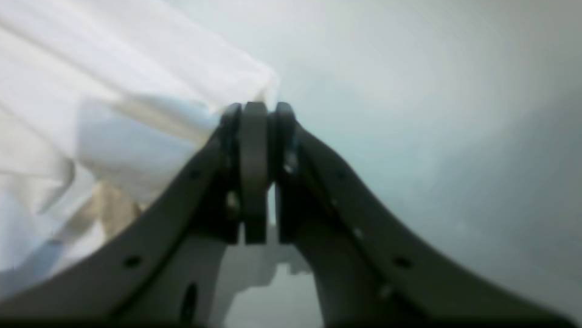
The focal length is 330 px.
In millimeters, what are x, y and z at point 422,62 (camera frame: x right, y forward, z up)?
(70, 176, 54)

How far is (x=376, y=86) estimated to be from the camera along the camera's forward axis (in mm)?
172

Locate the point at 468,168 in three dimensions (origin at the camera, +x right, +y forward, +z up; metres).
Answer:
(0.110, 0.208, -0.002)

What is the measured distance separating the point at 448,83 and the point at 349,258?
0.155 meters

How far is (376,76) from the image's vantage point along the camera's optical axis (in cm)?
17.0

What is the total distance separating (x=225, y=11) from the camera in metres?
0.138

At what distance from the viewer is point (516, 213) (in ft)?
0.758

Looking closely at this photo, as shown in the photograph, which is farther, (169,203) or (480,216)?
(480,216)

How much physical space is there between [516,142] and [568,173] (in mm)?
57

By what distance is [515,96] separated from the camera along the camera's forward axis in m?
0.202

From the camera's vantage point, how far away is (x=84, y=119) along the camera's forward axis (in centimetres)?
13.0

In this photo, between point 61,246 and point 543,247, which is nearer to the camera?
point 61,246

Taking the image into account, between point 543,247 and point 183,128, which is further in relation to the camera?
point 543,247

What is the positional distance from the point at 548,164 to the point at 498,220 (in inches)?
1.99

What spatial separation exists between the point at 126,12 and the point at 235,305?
15.4cm

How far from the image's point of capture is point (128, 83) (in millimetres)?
131

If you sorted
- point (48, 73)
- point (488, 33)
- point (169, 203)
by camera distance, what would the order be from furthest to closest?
1. point (488, 33)
2. point (48, 73)
3. point (169, 203)

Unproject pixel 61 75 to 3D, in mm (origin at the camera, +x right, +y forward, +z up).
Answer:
(-88, 125, 34)

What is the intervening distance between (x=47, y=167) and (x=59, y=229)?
2.7 cm

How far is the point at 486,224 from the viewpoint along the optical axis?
227mm

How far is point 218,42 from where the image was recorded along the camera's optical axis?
0.448 ft

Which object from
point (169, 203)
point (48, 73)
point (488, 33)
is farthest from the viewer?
point (488, 33)

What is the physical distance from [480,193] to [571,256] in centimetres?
11.4
